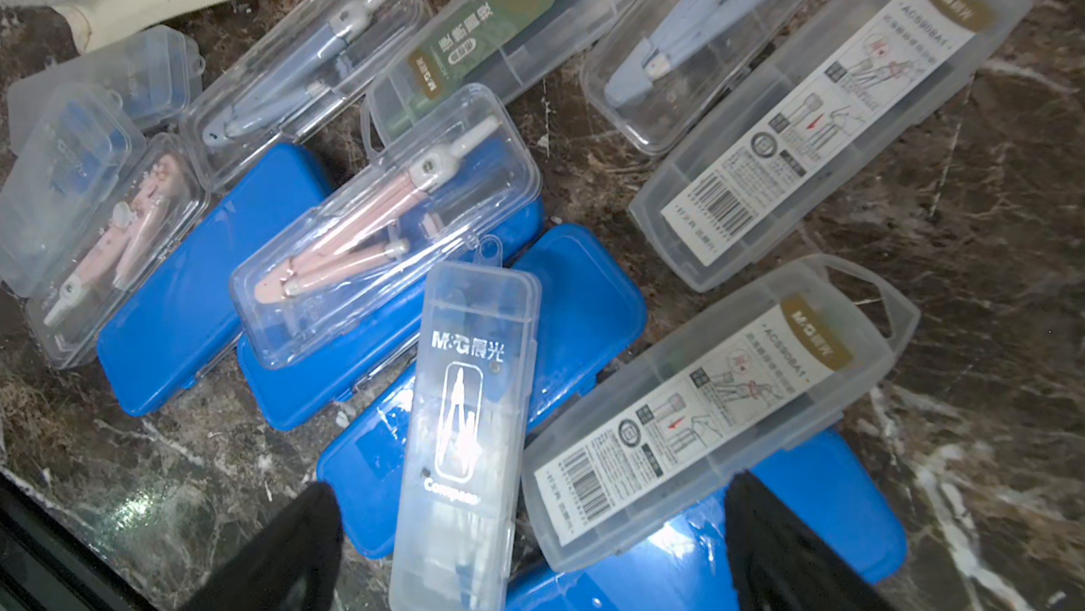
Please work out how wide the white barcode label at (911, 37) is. 2.4 cm
